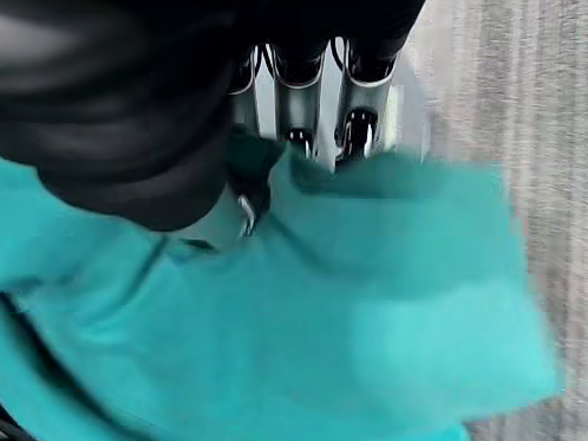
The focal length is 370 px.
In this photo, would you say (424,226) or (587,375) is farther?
(587,375)

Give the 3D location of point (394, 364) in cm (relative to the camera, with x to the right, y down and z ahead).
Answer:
(2.9, 4.1, 10.6)

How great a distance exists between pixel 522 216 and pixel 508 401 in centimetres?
30.4

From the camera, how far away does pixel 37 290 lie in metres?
0.114

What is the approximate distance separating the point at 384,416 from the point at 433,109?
1.222 feet

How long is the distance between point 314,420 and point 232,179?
83 millimetres

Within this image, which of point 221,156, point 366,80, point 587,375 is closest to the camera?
point 221,156

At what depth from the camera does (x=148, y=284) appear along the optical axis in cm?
11.1

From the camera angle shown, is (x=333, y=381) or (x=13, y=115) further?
(x=333, y=381)

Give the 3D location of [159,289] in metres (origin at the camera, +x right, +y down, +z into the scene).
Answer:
(-0.041, 0.021, 0.111)

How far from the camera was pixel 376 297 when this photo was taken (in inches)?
4.19

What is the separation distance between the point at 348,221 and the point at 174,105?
66mm

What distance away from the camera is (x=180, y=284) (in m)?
0.112

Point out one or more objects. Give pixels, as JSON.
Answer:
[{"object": "teal cloth", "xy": [373, 337]}]

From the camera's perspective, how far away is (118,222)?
0.352 feet

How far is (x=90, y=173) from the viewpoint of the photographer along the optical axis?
0.062 meters

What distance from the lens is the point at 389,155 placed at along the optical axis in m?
0.116

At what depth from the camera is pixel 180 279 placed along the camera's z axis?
0.112 metres
